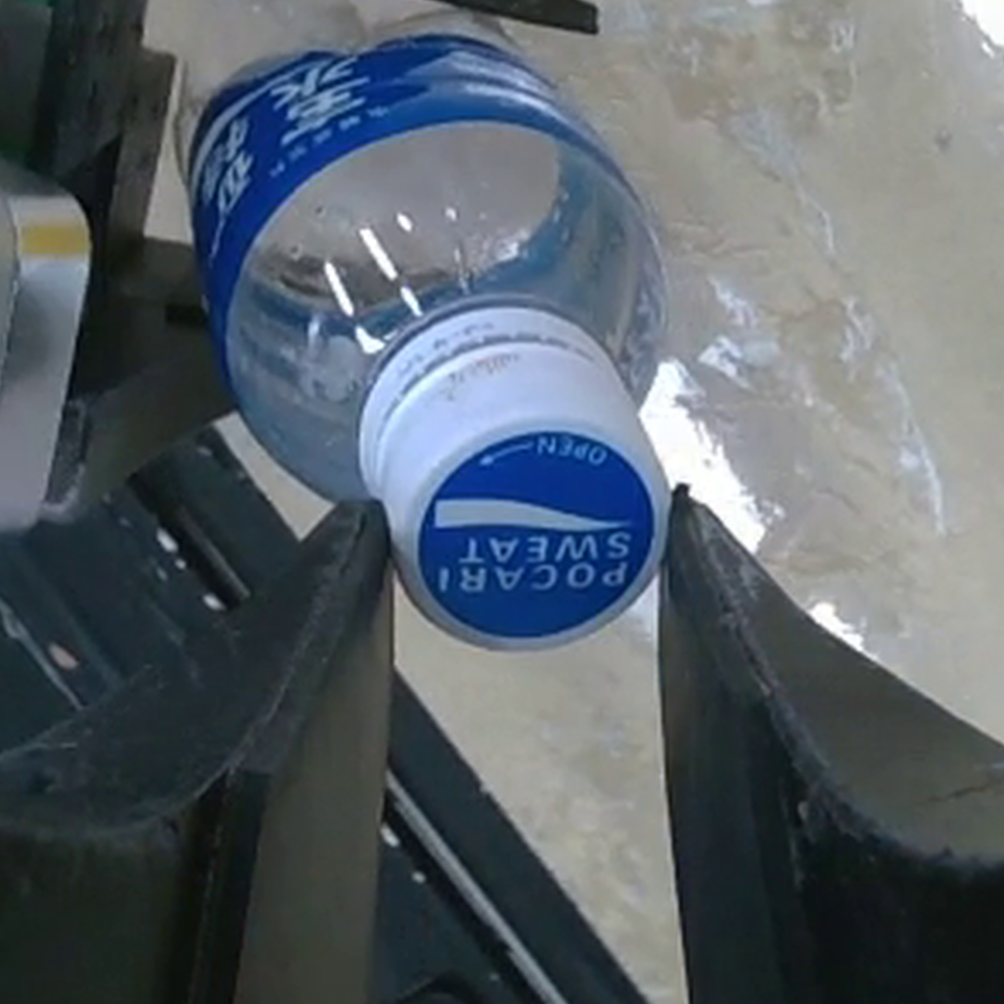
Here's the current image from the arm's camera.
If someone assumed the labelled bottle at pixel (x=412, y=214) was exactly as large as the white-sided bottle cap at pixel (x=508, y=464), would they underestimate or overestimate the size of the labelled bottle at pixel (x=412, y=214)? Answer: Underestimate.
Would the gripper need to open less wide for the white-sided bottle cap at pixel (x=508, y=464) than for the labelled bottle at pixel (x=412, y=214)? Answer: Yes.
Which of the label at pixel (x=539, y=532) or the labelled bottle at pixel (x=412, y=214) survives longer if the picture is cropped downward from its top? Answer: The label.
